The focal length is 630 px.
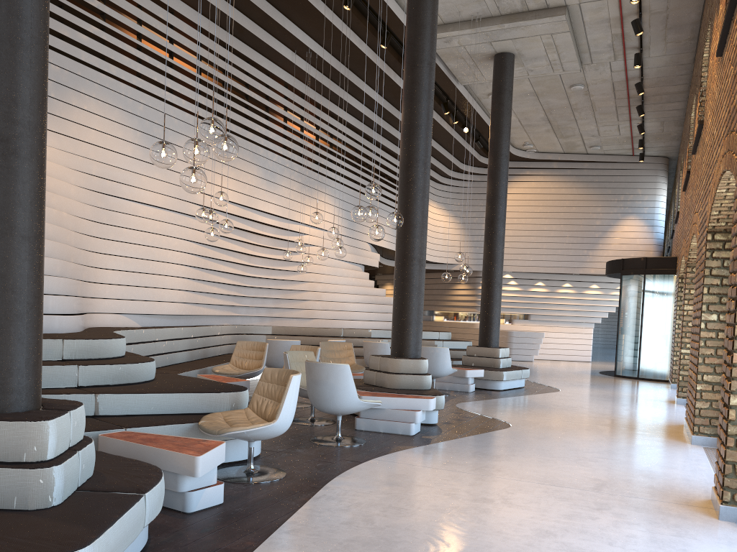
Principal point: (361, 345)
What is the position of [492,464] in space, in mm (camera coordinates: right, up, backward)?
(1095, -1001, -5284)

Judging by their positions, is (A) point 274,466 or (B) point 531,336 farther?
(B) point 531,336

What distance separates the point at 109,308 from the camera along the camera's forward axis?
308 inches

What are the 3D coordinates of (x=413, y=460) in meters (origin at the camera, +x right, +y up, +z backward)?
(0.44, -0.97, -5.31)

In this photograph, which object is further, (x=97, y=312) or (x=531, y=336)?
(x=531, y=336)

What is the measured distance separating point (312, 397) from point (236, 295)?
5.84m

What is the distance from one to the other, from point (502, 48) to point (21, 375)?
35.2 feet

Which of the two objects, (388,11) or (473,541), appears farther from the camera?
(388,11)

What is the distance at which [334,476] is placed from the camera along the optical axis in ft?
15.5

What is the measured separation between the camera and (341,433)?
643 cm

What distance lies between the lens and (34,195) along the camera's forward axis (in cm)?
280

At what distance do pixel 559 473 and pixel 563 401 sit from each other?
195 inches

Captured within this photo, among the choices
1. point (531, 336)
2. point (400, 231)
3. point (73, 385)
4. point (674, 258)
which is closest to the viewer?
point (73, 385)

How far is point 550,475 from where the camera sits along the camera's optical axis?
5000 millimetres

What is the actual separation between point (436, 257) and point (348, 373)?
1401 cm

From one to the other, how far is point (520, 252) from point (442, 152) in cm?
413

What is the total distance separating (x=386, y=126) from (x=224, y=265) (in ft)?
20.1

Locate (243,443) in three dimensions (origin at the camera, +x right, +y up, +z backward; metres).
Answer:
(-0.93, -0.78, -5.00)

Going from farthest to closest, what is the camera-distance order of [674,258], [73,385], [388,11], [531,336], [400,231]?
[531,336], [674,258], [388,11], [400,231], [73,385]

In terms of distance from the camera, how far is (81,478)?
9.57 ft

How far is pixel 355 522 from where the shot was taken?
12.0ft

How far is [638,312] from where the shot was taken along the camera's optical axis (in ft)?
47.4

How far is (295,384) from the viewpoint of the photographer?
4529 millimetres
